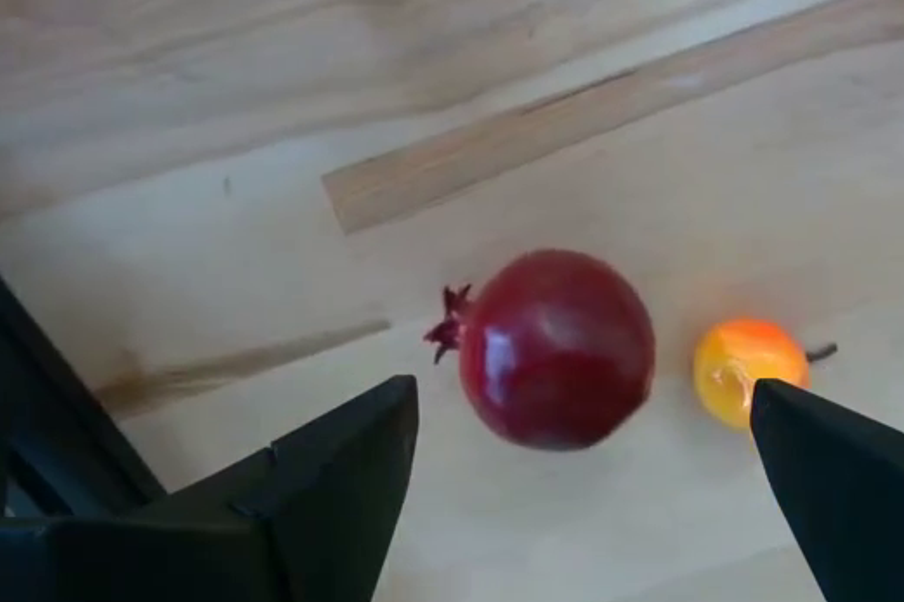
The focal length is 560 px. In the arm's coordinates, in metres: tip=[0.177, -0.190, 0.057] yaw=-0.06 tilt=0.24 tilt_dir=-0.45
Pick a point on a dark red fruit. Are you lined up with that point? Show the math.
Dark red fruit: at (556, 347)
Spot straight below the gripper: (568, 376)
Gap right in the picture ~ -0.002 m
Gap up in the picture ~ 0.006 m
Picture right, in the arm's axes = (cos(yaw), sin(yaw)) = (cos(-0.06), sin(-0.06)) = (0.998, -0.060)
Picture up, in the arm's axes = (-sin(yaw), cos(yaw)) = (0.060, 0.998)
Move = gap right * picture right + gap up * picture up = -0.002 * (0.998, -0.060) + 0.006 * (0.060, 0.998) = (-0.002, 0.006) m
New position = tip + move = (0.177, -0.190) + (-0.002, 0.006) = (0.175, -0.184) m
Length of the move = sqrt((-0.002)**2 + 0.006**2) = 0.006 m
Lined up (within 0.02 m)? 0.006 < 0.02, so yes
